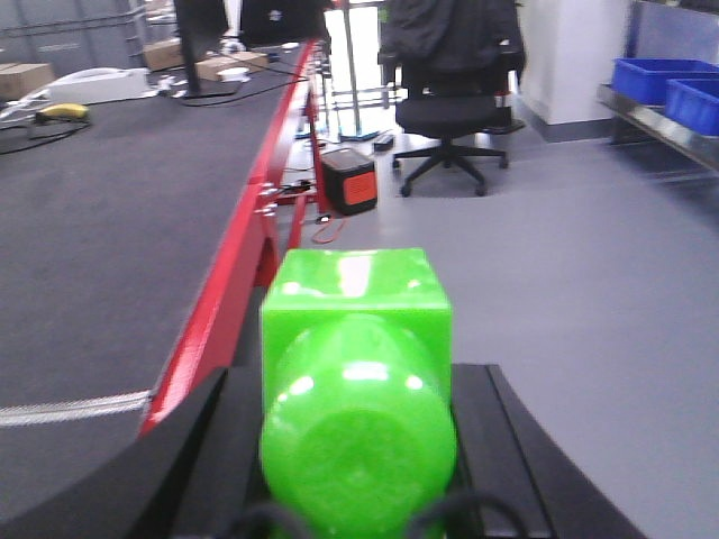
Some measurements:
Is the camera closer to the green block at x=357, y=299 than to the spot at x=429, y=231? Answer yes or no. yes
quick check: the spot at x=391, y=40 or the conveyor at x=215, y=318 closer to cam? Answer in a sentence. Between the spot at x=391, y=40 and the conveyor at x=215, y=318, the one closer to the camera is the conveyor at x=215, y=318.
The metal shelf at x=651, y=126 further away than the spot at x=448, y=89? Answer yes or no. no
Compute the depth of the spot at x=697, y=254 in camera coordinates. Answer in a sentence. Judging by eye, the spot at x=697, y=254 is 2.10 m from the camera.
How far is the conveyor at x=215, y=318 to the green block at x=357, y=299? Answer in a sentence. A string stretched from the conveyor at x=215, y=318 to the green block at x=357, y=299 would measure 0.69 m.
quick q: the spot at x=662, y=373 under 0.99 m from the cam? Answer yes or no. no
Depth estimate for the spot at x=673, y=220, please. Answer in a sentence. The range from the camera to the spot at x=673, y=220 is 2.33 m.
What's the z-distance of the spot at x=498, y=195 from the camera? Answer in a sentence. Measured from the camera, the spot at x=498, y=195 is 2.67 m away.
